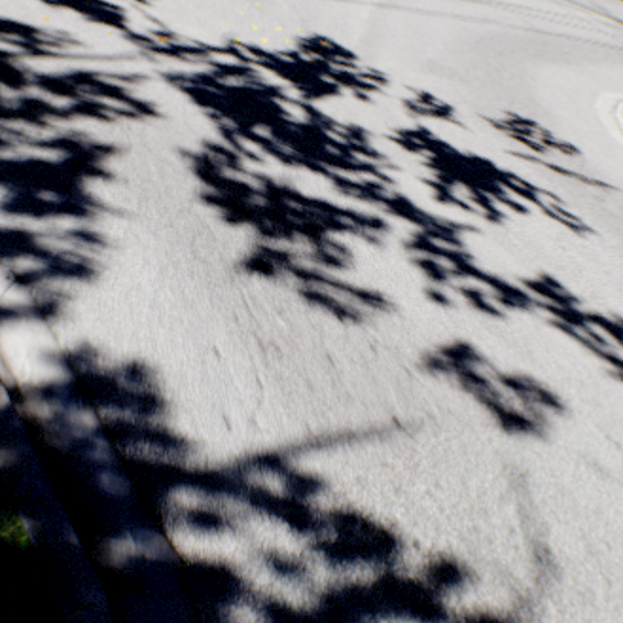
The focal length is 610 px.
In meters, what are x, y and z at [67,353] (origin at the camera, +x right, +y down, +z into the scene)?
(-1.23, 0.20, 2.99)

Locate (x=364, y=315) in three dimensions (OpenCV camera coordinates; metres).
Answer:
(0.34, 0.01, 4.11)

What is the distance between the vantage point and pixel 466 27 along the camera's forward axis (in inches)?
427

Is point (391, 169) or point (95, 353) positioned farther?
point (391, 169)

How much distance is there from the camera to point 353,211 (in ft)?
16.2

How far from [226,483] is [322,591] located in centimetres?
61

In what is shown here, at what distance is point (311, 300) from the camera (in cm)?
401

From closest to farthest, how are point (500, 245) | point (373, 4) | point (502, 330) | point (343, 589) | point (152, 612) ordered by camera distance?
1. point (152, 612)
2. point (343, 589)
3. point (502, 330)
4. point (500, 245)
5. point (373, 4)

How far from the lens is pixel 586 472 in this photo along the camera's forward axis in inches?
154

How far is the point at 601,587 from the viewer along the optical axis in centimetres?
334

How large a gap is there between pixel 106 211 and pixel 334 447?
2040 millimetres

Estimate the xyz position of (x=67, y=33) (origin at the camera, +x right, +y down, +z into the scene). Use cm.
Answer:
(-226, -257, 520)

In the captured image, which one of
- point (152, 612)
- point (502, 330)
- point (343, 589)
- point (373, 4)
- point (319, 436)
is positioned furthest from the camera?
point (373, 4)

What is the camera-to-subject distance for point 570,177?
7337 millimetres

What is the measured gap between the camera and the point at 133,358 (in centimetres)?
313

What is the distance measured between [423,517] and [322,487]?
533mm

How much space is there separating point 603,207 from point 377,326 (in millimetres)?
4325

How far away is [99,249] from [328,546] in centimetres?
207

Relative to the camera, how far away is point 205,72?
5682mm

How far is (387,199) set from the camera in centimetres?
529

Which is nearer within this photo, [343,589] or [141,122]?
[343,589]

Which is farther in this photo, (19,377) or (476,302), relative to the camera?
(476,302)

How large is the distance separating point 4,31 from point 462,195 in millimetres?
4415
